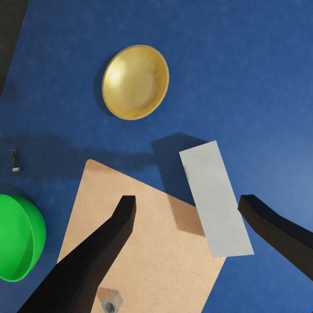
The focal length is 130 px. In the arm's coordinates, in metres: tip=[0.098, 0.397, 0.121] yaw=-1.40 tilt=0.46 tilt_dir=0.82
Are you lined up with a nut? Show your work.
Nut: pixel (114, 299)
Going straight down, the gripper lands at: (190, 186)
Offset right in the image: about -0.108 m
Offset up in the image: about -0.178 m
Image right, in the arm's axes = (cos(yaw), sin(yaw)) = (cos(-1.40), sin(-1.40)) = (0.170, -0.985)
Image up, in the arm's axes = (-sin(yaw), cos(yaw)) = (0.985, 0.170)
Move = offset right * image right + offset up * image up = -0.108 * (0.170, -0.985) + (-0.178) * (0.985, 0.170) = (-0.194, 0.076) m
Goal = tip + move = (0.098, 0.397) + (-0.194, 0.076) = (-0.096, 0.473) m
Distance to move = sqrt((-0.194)^2 + 0.076^2) = 0.208 m
Lined up (within 0.02 m)? 0.208 >= 0.02, so no
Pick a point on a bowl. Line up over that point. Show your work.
Bowl: pixel (135, 82)
Going straight down, the gripper lands at: (190, 186)
Offset right in the image: about -0.077 m
Offset up in the image: about 0.136 m
Image right, in the arm's axes = (cos(yaw), sin(yaw)) = (cos(-1.40), sin(-1.40)) = (0.170, -0.985)
Image up, in the arm's axes = (-sin(yaw), cos(yaw)) = (0.985, 0.170)
Move = offset right * image right + offset up * image up = -0.077 * (0.170, -0.985) + 0.136 * (0.985, 0.170) = (0.121, 0.099) m
Goal = tip + move = (0.098, 0.397) + (0.121, 0.099) = (0.219, 0.496) m
Distance to move = sqrt(0.121^2 + 0.099^2) = 0.156 m
Lined up to begin with (within 0.02 m)? 0.156 >= 0.02, so no
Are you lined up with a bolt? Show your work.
Bolt: pixel (16, 162)
Going straight down, the gripper lands at: (190, 186)
Offset right in the image: about -0.328 m
Offset up in the image: about 0.019 m
Image right, in the arm's axes = (cos(yaw), sin(yaw)) = (cos(-1.40), sin(-1.40)) = (0.170, -0.985)
Image up, in the arm's axes = (-sin(yaw), cos(yaw)) = (0.985, 0.170)
Move = offset right * image right + offset up * image up = -0.328 * (0.170, -0.985) + 0.019 * (0.985, 0.170) = (-0.037, 0.326) m
Goal = tip + move = (0.098, 0.397) + (-0.037, 0.326) = (0.061, 0.723) m
Distance to move = sqrt((-0.037)^2 + 0.326^2) = 0.328 m
Lined up (within 0.02 m)? 0.328 >= 0.02, so no
